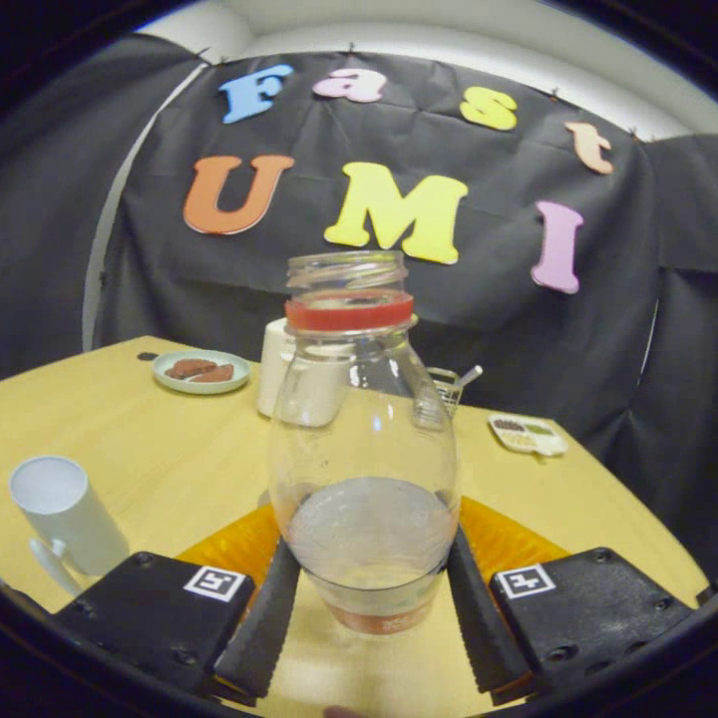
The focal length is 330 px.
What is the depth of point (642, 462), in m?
0.692
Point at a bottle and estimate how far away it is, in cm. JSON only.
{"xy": [363, 460], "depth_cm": 8.1}
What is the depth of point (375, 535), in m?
0.082
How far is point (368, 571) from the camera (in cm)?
8.6
